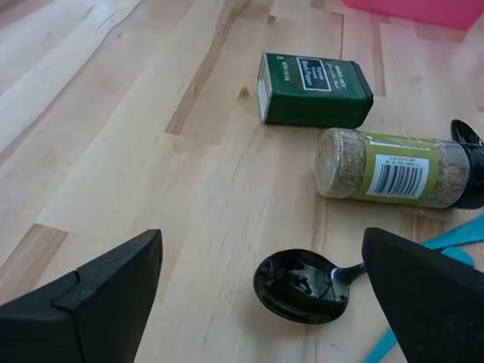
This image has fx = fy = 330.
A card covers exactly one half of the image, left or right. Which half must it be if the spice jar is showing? left
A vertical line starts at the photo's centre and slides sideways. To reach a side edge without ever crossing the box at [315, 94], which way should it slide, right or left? left
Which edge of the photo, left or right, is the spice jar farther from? left
